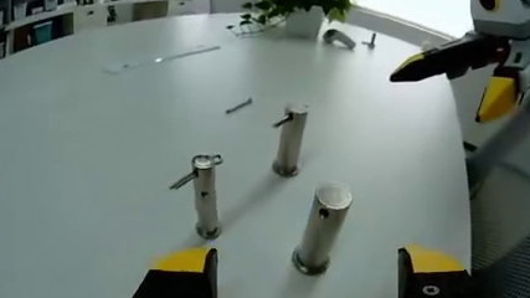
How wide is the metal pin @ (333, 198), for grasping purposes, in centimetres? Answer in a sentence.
It's about 1.9 cm across.

